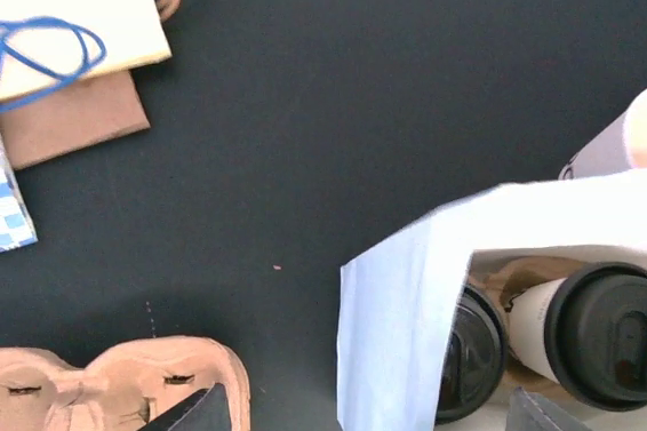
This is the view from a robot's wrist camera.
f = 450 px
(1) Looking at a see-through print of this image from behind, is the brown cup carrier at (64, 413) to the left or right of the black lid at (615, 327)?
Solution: right
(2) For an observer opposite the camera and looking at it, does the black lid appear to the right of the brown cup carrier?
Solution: no
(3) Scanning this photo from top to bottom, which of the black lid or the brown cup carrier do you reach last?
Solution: the brown cup carrier
